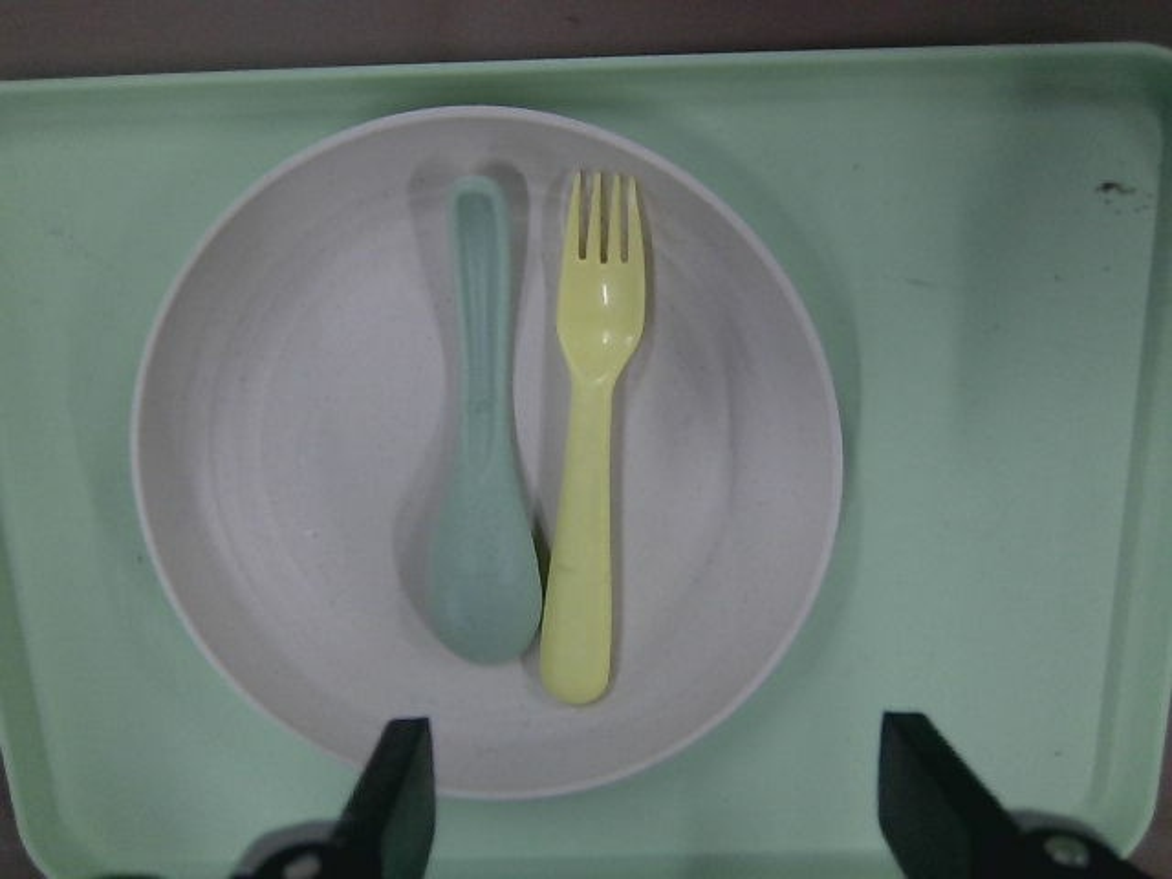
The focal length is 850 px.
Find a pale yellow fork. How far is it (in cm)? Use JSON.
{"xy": [599, 288], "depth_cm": 24.5}
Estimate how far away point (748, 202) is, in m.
0.249
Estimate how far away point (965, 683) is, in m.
0.283
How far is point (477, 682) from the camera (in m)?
0.282
